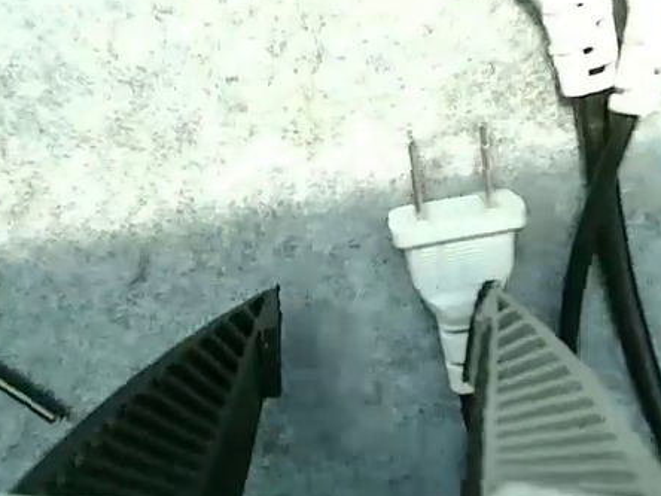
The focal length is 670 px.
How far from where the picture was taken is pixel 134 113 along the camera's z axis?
0.405ft

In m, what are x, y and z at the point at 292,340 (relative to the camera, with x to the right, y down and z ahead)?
(-0.007, 0.018, 0.132)

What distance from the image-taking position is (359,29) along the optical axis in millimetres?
116

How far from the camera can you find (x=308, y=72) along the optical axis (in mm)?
119

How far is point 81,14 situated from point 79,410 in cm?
7.9

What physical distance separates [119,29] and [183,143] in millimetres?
23

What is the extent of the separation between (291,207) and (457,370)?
4.4 cm

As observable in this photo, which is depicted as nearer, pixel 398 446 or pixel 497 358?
pixel 497 358

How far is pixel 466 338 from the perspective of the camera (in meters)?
0.127

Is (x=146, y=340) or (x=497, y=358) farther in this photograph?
(x=146, y=340)

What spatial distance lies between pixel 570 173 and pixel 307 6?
0.055 metres

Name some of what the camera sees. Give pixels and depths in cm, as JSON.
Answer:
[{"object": "loose white two-prong plug", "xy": [454, 240], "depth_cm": 12.0}]

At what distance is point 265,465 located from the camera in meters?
0.140

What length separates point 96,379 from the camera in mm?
139

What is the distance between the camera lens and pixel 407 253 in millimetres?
124

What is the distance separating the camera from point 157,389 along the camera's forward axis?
0.101m

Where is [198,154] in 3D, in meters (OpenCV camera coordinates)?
(-0.025, -0.017, 0.124)

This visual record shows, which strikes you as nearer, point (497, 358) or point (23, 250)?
point (497, 358)
